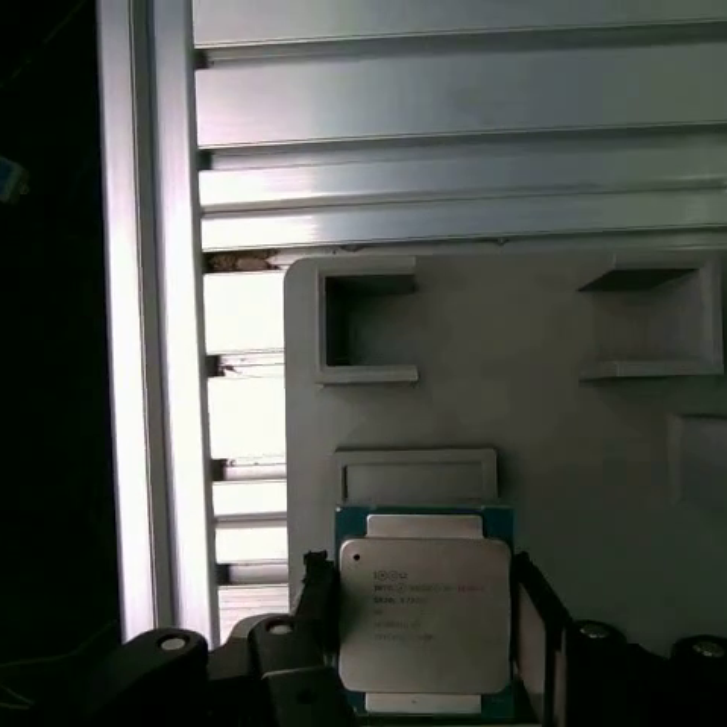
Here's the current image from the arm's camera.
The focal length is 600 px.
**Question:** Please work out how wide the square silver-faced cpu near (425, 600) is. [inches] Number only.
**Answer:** 1.6

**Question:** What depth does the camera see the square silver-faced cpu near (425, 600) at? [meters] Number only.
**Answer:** 0.146

